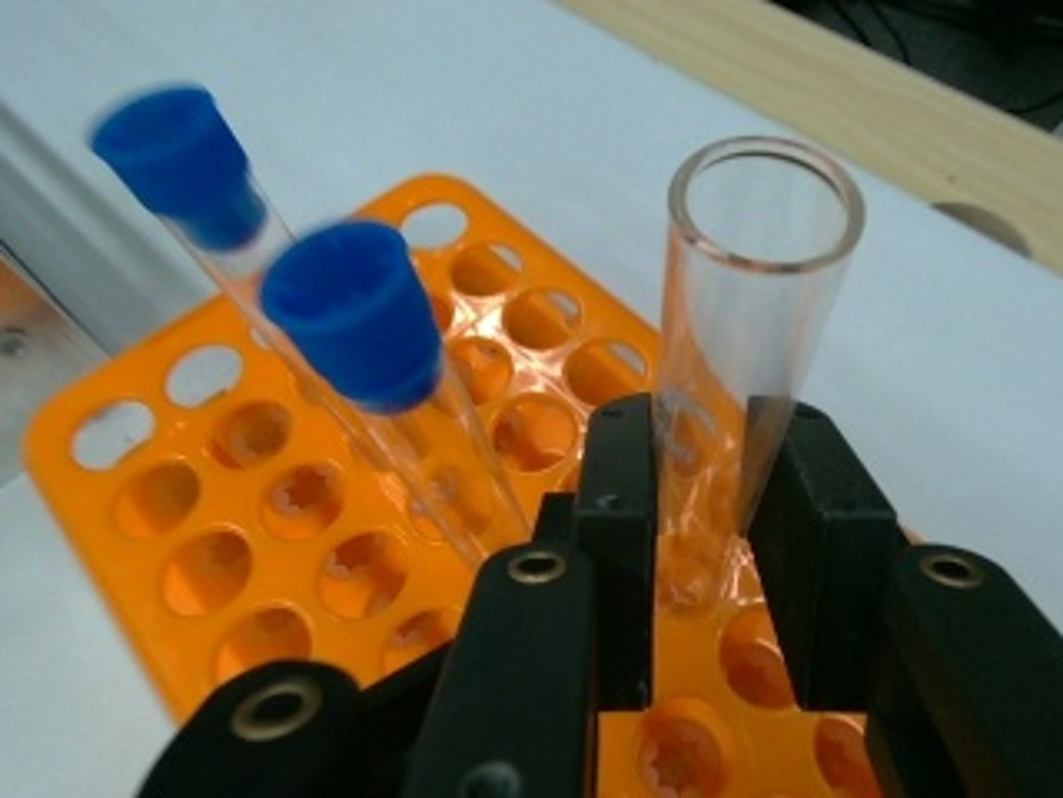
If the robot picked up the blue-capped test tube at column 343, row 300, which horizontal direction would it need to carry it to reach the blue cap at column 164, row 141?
left
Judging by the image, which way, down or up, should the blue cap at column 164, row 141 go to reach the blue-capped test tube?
down
